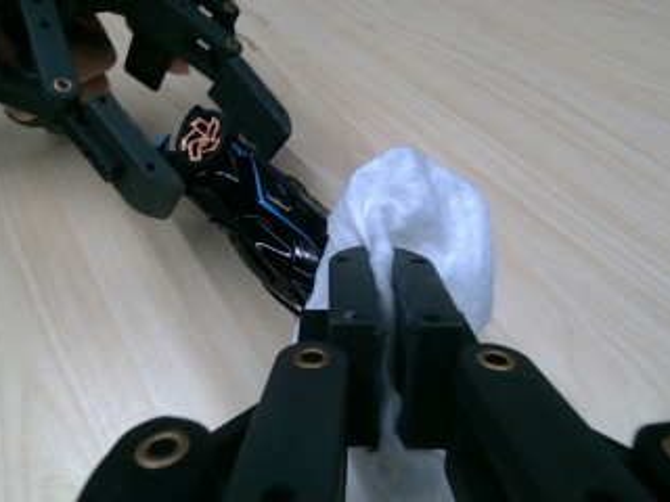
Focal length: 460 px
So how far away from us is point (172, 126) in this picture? 27.2 centimetres
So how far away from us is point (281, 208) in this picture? 14.2 centimetres
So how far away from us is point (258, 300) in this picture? 19.3 centimetres
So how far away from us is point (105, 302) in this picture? 19.5 centimetres
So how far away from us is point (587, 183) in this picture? 22.5 centimetres
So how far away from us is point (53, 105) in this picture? 14.1 centimetres
